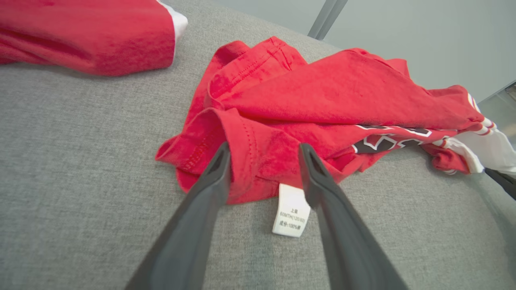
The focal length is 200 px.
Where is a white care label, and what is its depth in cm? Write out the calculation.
Position in the image: (292, 215)
Edges: (288, 236), (296, 187)
Span in the image = √((296 - 288)² + (236 - 187)²) = 50 px
Real span ≈ 3.1 cm
Depth = focal length · real span / span in the image = 200 · 3.1 / 50 = 12.4 cm
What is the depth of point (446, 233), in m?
0.185
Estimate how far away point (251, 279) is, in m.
0.109
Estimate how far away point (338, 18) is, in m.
0.583
